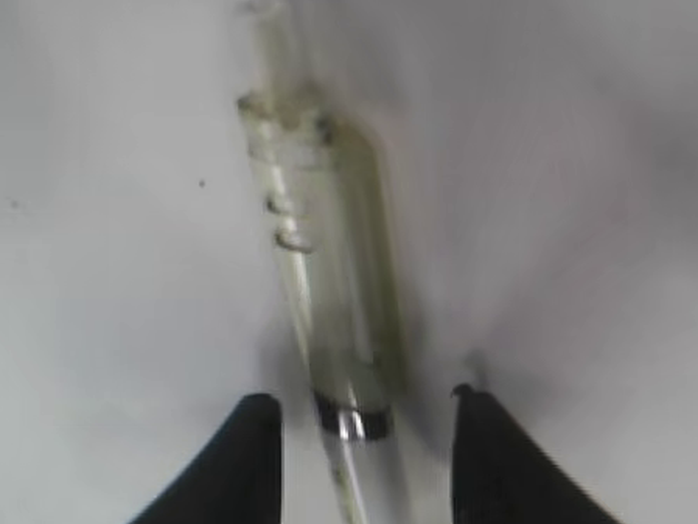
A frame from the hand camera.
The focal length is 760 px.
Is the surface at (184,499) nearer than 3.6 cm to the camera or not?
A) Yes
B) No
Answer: B
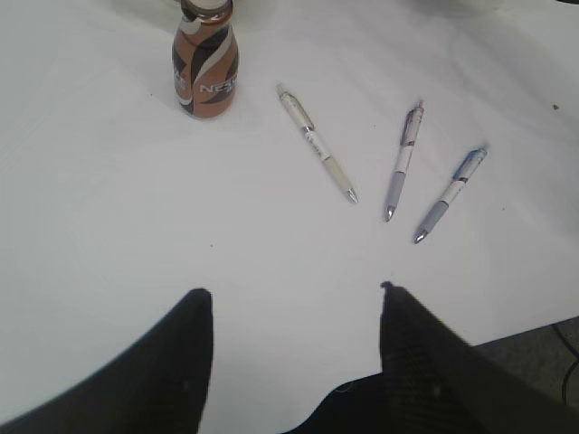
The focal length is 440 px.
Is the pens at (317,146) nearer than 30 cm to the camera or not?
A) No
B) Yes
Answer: A
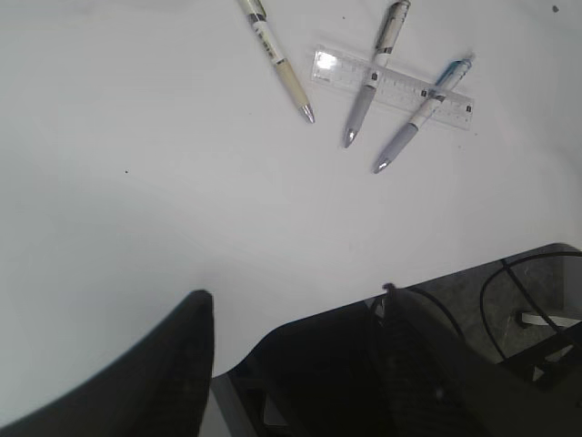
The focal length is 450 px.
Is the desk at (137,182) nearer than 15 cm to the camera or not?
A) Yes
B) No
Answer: B
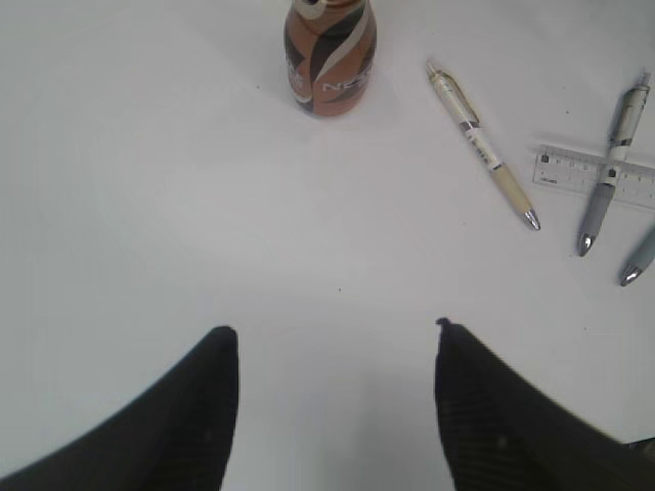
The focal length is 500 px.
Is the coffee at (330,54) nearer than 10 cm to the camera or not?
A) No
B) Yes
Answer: A
